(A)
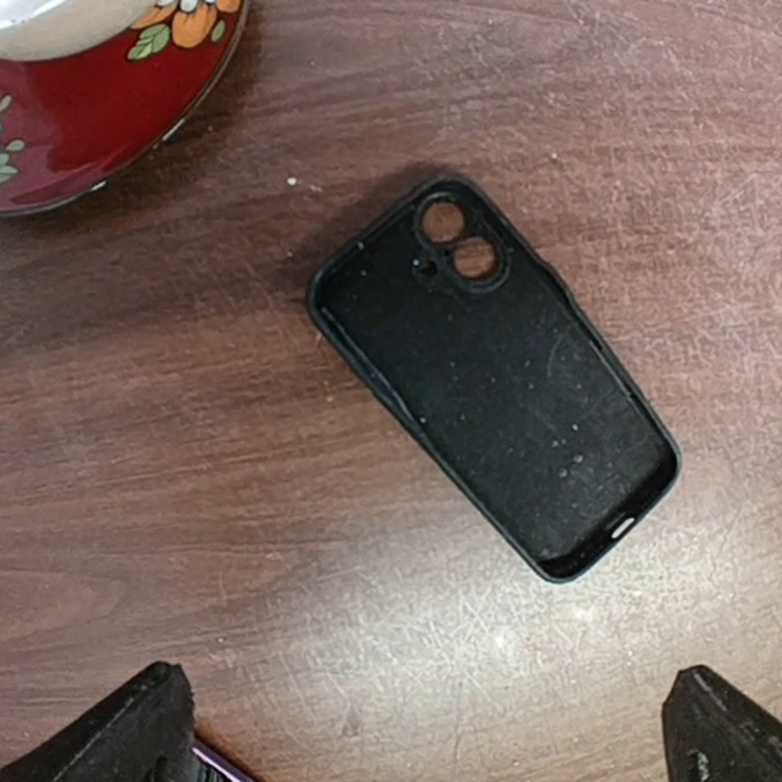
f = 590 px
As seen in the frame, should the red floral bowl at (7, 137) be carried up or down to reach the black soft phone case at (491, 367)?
Down.
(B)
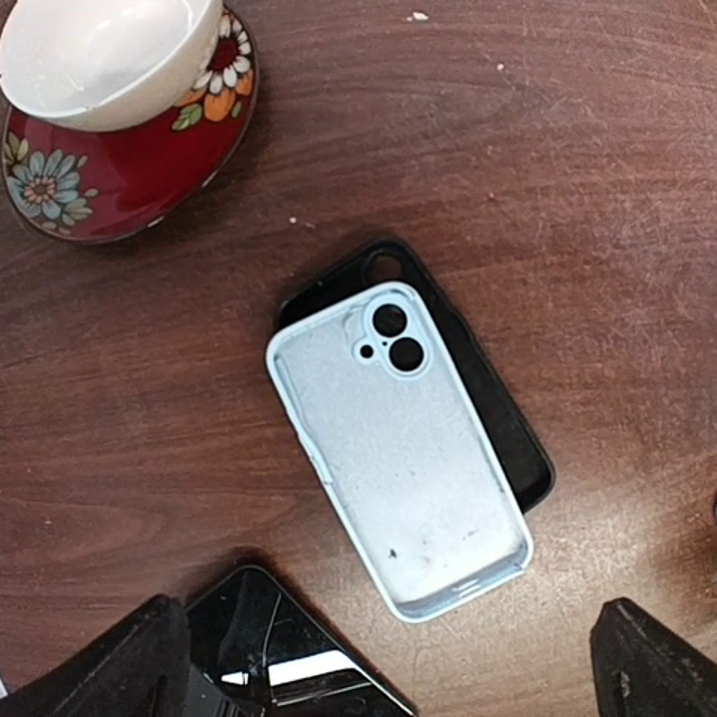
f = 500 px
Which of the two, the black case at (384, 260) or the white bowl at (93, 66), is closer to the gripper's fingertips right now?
The black case.
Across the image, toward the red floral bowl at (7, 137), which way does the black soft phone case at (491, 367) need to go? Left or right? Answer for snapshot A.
Left.
